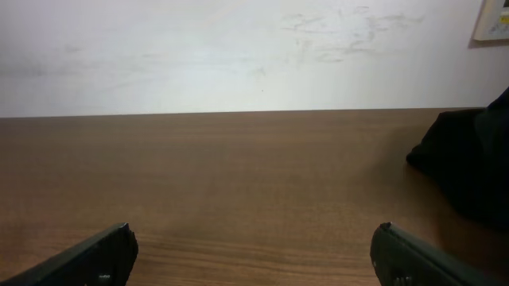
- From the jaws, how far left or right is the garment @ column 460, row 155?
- Right: 25.4 centimeters
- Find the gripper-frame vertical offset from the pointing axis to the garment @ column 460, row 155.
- Down: 7.4 centimeters
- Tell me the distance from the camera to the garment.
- ~31.4 centimeters
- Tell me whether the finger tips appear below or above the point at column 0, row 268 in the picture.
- Above
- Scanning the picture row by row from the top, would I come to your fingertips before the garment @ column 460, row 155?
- No
